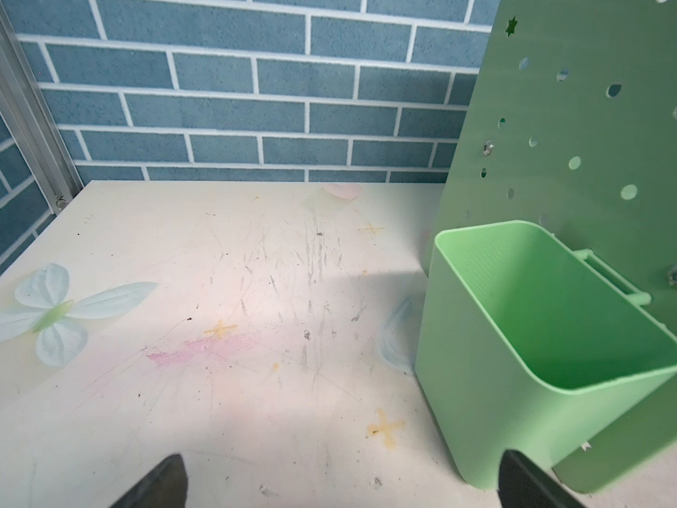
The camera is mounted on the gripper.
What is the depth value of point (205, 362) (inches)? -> 8.6 inches
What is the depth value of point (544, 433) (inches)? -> 4.5 inches
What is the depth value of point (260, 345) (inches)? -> 9.2 inches
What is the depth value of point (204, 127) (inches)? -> 16.8 inches
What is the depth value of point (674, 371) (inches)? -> 4.0 inches
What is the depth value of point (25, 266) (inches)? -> 11.3 inches
